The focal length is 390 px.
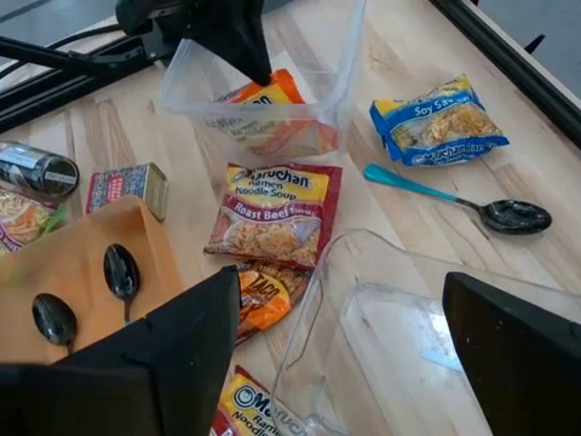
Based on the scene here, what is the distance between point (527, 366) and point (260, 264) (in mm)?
384

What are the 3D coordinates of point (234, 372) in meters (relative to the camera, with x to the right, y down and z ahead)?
(-0.057, 0.156, 0.398)

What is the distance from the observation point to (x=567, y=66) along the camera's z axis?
1486 millimetres

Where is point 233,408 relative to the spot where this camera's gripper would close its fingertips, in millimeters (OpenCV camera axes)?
(-66, 151, 242)

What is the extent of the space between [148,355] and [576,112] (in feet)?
1.729

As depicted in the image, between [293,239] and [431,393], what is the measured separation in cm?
19.7

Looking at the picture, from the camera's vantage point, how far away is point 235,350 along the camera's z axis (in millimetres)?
410

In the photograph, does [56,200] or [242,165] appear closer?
[242,165]

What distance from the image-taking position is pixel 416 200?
442 millimetres

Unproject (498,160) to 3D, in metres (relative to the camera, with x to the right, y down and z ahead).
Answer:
(0.239, -0.066, 0.440)

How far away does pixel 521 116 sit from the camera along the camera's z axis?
1.508ft

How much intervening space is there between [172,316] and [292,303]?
35.1cm

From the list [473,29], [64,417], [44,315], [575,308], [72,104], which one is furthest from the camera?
[72,104]

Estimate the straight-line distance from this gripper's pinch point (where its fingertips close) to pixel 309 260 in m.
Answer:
0.308

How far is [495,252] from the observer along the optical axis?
1.298 ft

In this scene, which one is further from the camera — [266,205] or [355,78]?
[355,78]

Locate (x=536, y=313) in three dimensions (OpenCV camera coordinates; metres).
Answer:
(0.049, 0.019, 0.075)

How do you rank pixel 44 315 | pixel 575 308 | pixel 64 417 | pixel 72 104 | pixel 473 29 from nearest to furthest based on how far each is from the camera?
pixel 64 417 < pixel 575 308 < pixel 44 315 < pixel 473 29 < pixel 72 104

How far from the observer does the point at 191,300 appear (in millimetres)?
83

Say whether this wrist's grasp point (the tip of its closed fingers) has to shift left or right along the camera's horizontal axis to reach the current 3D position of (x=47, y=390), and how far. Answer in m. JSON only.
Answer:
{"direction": "left", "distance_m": 0.039}

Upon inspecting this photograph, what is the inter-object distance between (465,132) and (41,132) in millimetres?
628

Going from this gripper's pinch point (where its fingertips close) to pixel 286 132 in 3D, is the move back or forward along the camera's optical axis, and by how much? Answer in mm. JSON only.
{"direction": "forward", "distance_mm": 289}

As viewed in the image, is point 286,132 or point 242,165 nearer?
point 286,132

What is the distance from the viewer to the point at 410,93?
0.512 meters

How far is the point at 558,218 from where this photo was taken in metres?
0.396

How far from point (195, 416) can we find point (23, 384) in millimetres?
47

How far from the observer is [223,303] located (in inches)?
3.53
